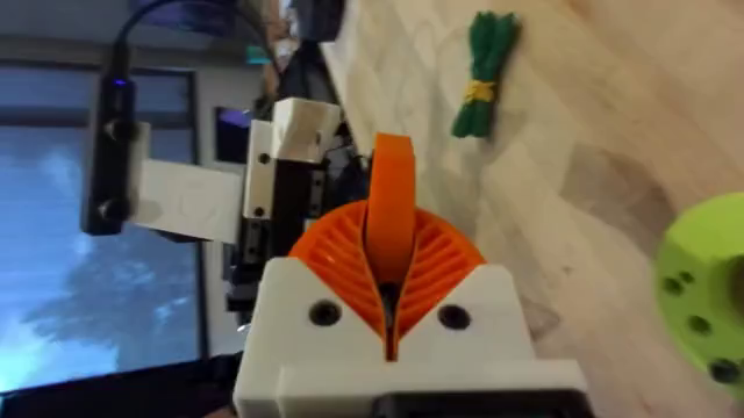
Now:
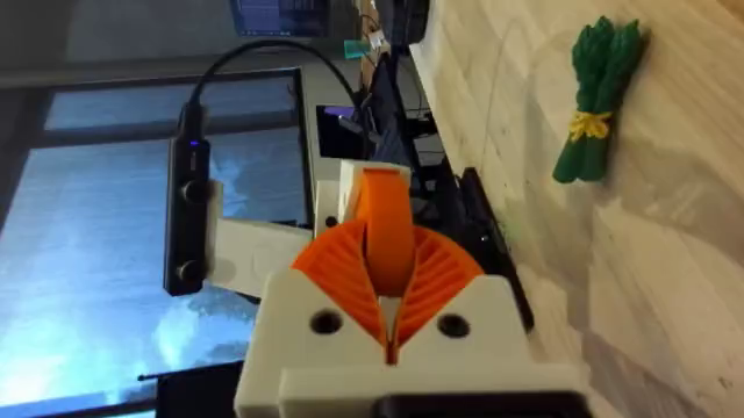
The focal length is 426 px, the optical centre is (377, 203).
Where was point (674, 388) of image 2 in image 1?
[531, 287]
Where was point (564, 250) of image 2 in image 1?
[454, 203]
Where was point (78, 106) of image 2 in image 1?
out of view
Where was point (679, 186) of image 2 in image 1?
[538, 132]
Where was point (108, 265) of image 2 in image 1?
out of view
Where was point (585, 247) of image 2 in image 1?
[471, 196]
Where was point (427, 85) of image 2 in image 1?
[339, 81]
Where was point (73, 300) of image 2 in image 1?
out of view
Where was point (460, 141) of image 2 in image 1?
[370, 125]
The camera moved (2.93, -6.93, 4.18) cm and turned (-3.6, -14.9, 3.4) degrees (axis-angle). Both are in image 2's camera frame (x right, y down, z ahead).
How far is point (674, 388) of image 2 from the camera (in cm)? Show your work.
In image 1: (531, 287)
Lens distortion: small
Without the rotation = (531, 287) rotated by (3.6, 14.9, -3.4) degrees = (675, 255)
Parallax in y = 255 − 388 = -133 px
Pixels from centre = 255 − 203 = 52 px
Depth = (focal length × move down − pixels from centre × move ahead) ÷ parallax = (426 × (-6.93) − 52 × 4.18) ÷ (-133) = (-2952.18 − 217.36) ÷ (-133) = -3169.54 ÷ (-133) = 23.8 cm
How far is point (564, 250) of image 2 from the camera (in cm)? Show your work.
In image 1: (454, 203)
Lens distortion: small
Without the rotation = (454, 203) rotated by (3.6, 14.9, -3.4) degrees = (576, 166)
Parallax in y = 166 − 250 = -84 px
Pixels from centre = 166 − 203 = -37 px
Depth = (focal length × move down − pixels from centre × move ahead) ÷ parallax = (426 × (-6.93) − (-37) × 4.18) ÷ (-84) = (-2952.18 − (-154.66)) ÷ (-84) = -2797.52 ÷ (-84) = 33.3 cm
